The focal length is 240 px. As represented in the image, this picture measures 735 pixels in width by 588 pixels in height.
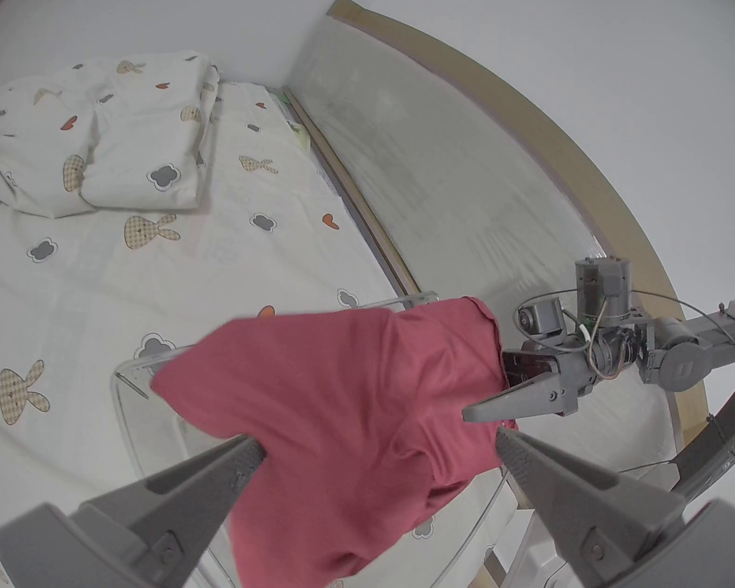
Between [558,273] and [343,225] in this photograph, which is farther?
[343,225]

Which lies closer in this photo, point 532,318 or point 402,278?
point 532,318

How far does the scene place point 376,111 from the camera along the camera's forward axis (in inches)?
18.67

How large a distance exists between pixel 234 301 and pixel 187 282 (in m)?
0.068

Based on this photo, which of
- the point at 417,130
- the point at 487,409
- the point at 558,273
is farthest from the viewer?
the point at 417,130

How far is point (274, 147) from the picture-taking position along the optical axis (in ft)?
1.763

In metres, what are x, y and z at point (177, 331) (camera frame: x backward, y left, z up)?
(-0.240, 0.222, -0.040)

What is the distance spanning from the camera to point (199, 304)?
0.890ft

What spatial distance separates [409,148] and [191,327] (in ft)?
1.539

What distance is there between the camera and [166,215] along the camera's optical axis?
29.9 cm

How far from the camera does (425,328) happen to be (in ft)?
0.725

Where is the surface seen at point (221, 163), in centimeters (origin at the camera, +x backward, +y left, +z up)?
(-41.5, 28.9, 26.4)

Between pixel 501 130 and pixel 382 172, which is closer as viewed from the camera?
pixel 501 130

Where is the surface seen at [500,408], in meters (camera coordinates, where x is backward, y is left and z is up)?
(-0.137, -0.088, -0.075)

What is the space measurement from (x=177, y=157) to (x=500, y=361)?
50.2 centimetres

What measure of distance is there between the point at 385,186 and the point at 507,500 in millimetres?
693

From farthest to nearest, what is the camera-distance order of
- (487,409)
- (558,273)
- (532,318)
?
(558,273), (532,318), (487,409)

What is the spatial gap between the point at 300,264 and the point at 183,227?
0.627ft

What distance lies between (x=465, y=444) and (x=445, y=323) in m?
0.119

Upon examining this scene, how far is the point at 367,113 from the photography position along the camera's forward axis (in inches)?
19.37

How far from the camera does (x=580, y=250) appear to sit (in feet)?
0.870

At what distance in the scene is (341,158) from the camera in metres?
0.580

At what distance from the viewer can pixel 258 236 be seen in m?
0.377
